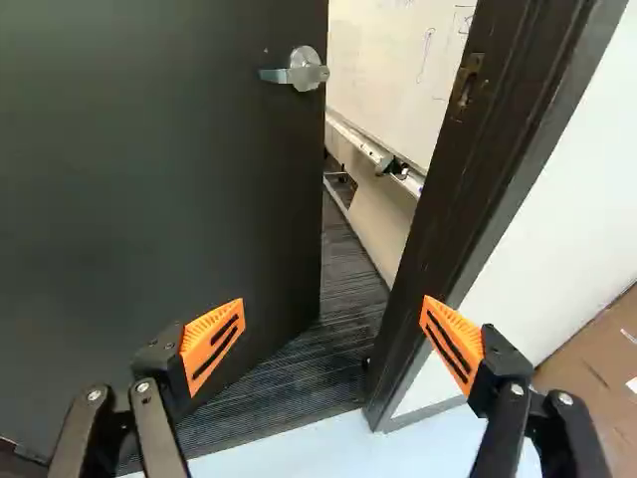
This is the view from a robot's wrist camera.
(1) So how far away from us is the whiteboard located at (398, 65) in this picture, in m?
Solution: Seen from the camera, the whiteboard located at (398, 65) lies at a depth of 0.914 meters.
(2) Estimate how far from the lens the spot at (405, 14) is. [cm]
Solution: The range from the camera to the spot at (405, 14) is 82.8 centimeters.
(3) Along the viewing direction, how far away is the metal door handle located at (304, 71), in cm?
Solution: In camera coordinates, the metal door handle located at (304, 71) has a depth of 46.1 centimeters.
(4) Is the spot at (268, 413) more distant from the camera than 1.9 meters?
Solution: no
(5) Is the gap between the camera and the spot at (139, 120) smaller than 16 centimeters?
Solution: no
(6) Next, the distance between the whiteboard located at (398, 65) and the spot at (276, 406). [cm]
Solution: The distance from the whiteboard located at (398, 65) to the spot at (276, 406) is 139.0 centimeters.
